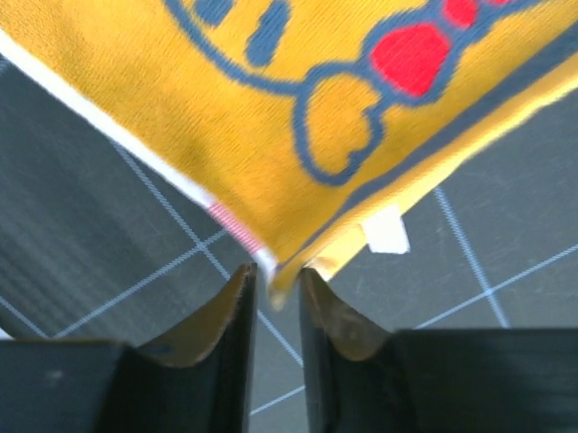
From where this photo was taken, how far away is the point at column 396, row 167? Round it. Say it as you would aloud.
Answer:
Sixteen centimetres.
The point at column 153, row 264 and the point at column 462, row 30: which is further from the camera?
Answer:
The point at column 153, row 264.
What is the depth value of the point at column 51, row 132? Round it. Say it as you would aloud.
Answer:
Seventeen centimetres.
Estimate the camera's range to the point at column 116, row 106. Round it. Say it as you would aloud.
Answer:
Fifteen centimetres.
